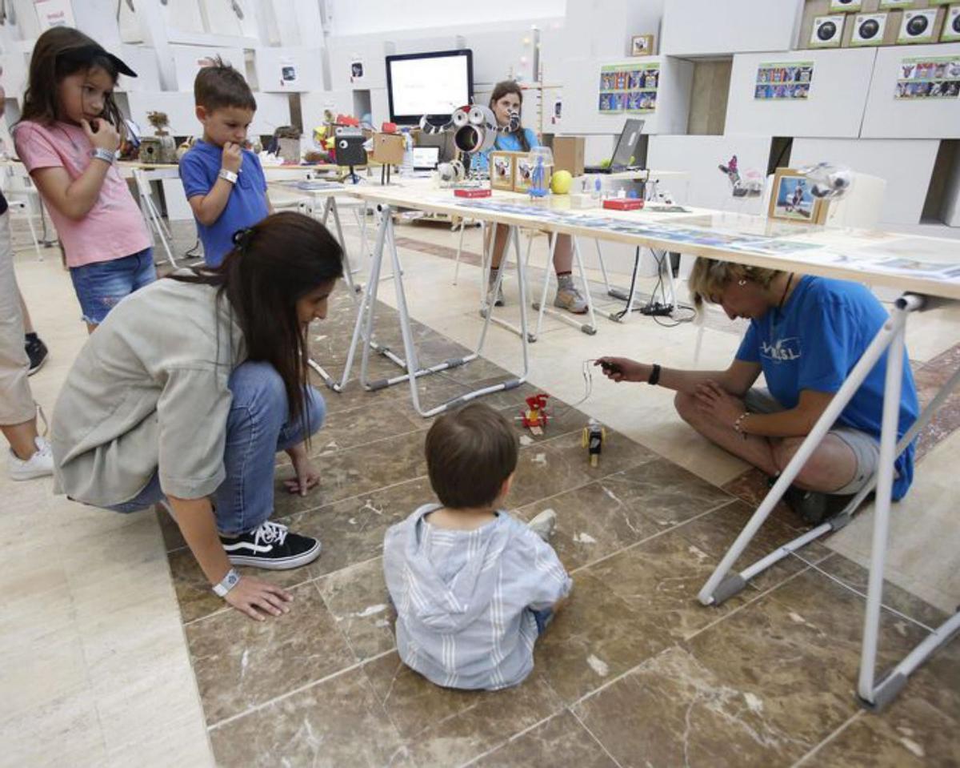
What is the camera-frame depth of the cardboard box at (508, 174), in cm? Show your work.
Edge pixels: (508, 152), (508, 191)
Real span across the line of sight: about 15.9 cm
Span in the image = 191 - 152 = 39 px
Focal length: about 590 px
Distance = focal length * real span / span in the image = 590 * 15.9 / 39 = 240.5 cm
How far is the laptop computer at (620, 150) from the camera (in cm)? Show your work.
Edge pixels: (642, 119), (595, 173)
Real span across the line of sight: about 39.3 cm
Span in the image = sqrt((642 - 595)^2 + (173 - 119)^2) = 72 px
Distance = focal length * real span / span in the image = 590 * 39.3 / 72 = 322.0 cm
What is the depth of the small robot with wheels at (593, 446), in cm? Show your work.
Edge pixels: (596, 421), (590, 464)
Real span across the line of sight: about 13.1 cm
Span in the image = sqrt((596 - 590)^2 + (464 - 421)^2) = 43 px
Distance = focal length * real span / span in the image = 590 * 13.1 / 43 = 179.7 cm
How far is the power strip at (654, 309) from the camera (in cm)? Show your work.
Edge pixels: (639, 309), (673, 309)
Real span across the line of sight: about 19.1 cm
Span in the image = 673 - 639 = 34 px
Distance = focal length * real span / span in the image = 590 * 19.1 / 34 = 331.4 cm
